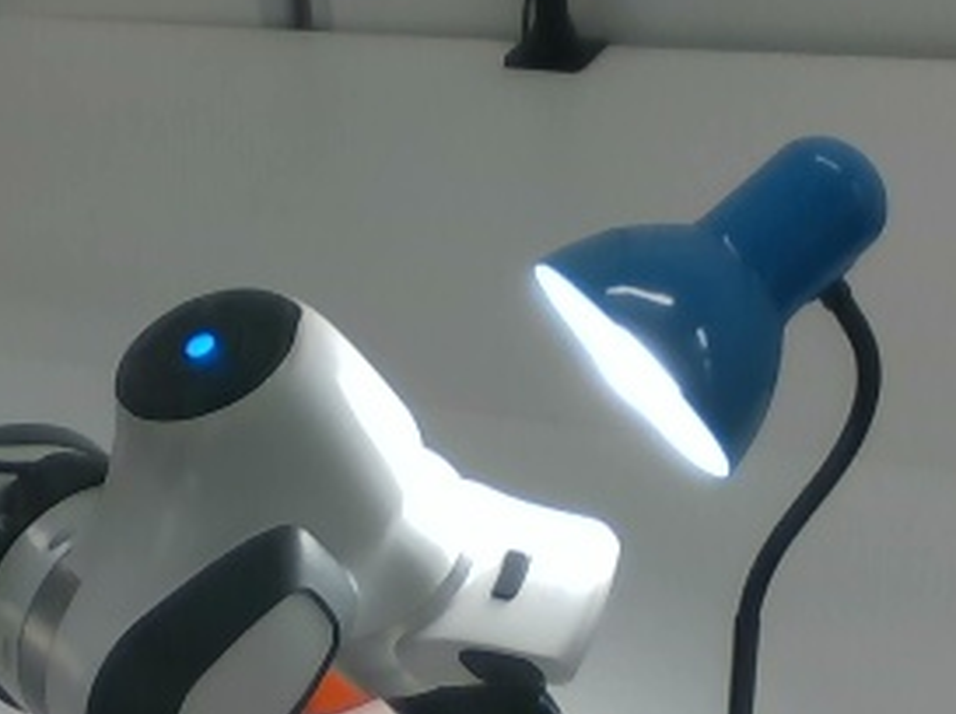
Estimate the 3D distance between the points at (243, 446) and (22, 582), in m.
0.102
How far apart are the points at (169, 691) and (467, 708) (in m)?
0.174
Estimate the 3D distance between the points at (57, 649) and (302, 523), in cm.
9.7
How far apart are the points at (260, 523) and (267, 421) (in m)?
0.038
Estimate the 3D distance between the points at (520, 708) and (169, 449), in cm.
22.1
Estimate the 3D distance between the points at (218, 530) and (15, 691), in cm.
10.5
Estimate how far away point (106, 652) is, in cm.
72.9
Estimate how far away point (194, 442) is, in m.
0.723
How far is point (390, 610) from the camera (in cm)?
79.8
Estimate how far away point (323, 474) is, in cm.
74.5
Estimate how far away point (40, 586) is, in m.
0.759
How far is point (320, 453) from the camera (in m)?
0.740
